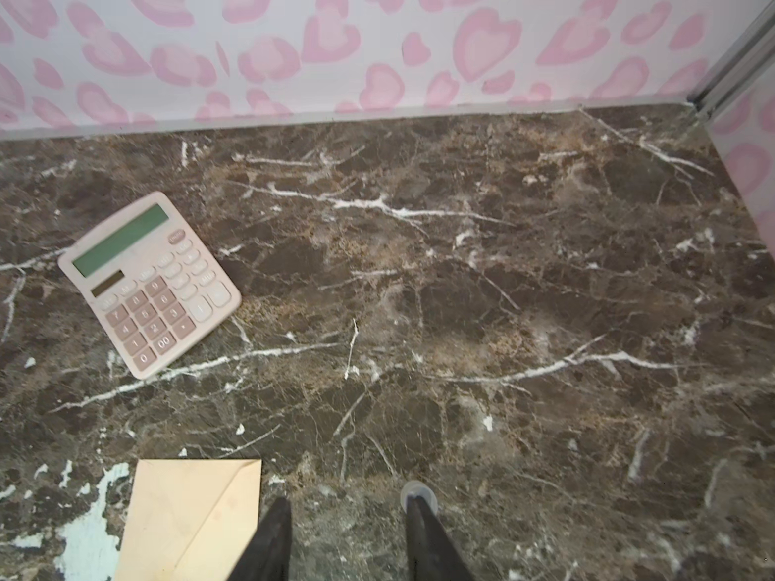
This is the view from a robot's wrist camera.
how far is the pink calculator at [148, 277] off the gripper centerline, left or right, in millimetres? -> 193 left
How much further along its pointing direction must the tool tip go to reach the level of the pink calculator at [148, 277], in millimetres? Digits only. -> 246
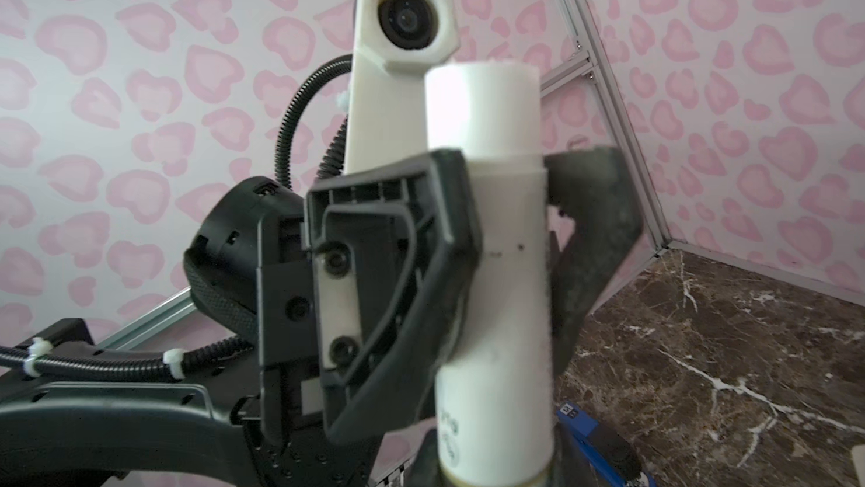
How much further along its pointing direction must the tool tip go to reach the level of the white tube at [481, 97], in millimetres? Digits only. -> 10
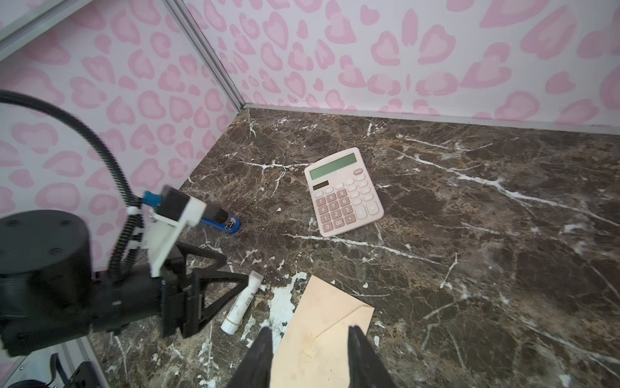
How much further along its pointing direction must the tool tip go to reach the level of the calculator at [345, 199], in millimetres? Digits only. -> 297
